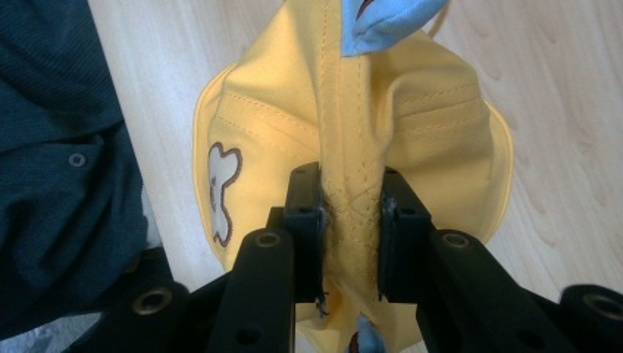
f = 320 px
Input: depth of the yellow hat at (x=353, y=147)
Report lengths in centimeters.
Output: 8.5 centimeters
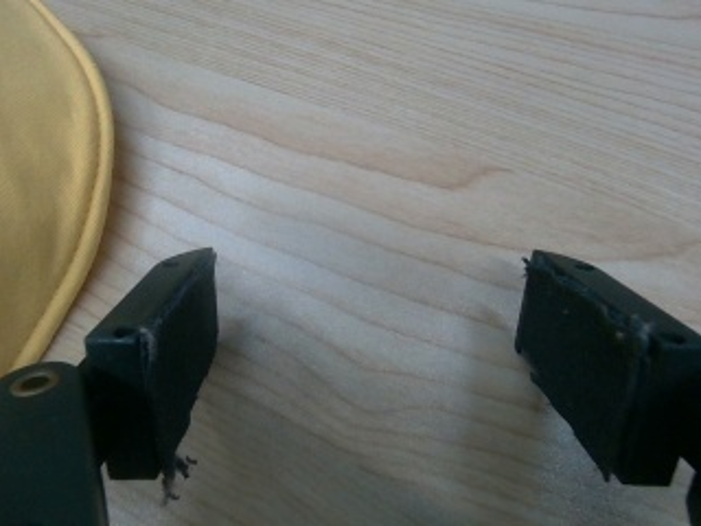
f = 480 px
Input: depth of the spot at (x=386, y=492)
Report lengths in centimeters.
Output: 9.4 centimeters
